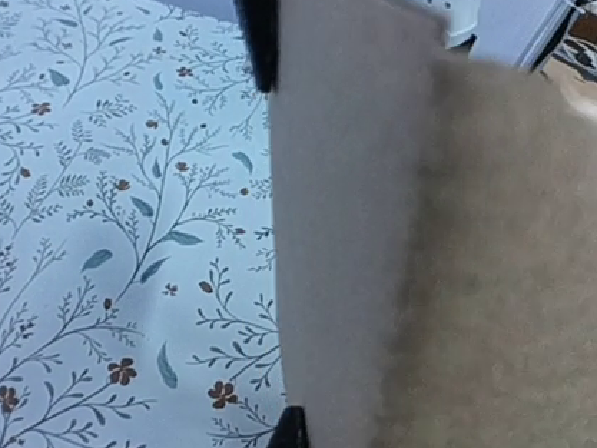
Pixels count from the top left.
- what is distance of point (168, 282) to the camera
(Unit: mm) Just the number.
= 330
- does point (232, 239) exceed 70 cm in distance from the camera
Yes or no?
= no
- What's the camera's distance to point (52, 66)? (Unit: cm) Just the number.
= 42.6
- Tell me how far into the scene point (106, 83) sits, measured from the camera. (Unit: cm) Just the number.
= 43.9
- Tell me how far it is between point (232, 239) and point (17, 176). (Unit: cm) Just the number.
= 17.7
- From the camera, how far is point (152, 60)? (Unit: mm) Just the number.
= 487
